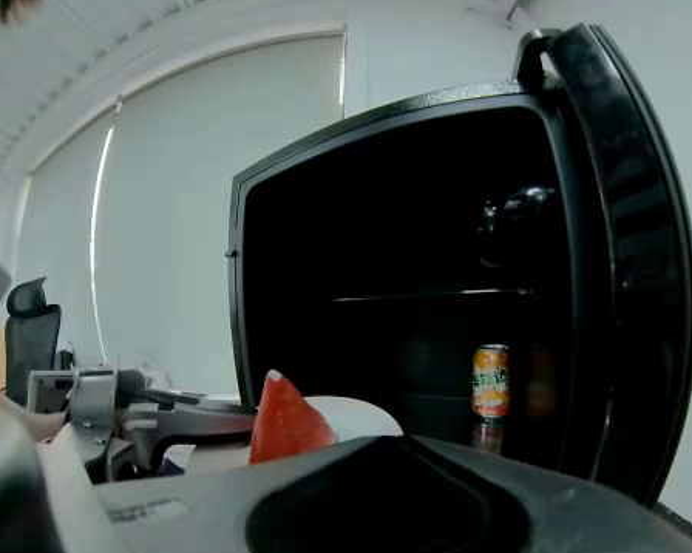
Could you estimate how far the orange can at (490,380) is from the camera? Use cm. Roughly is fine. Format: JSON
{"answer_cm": 27}

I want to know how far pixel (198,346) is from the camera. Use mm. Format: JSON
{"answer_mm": 994}

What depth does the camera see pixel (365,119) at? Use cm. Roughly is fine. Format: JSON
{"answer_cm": 20}

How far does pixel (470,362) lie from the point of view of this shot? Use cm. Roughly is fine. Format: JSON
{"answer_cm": 38}

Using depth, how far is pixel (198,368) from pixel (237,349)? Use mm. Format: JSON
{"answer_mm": 968}

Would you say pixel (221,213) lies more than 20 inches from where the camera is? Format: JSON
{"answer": true}

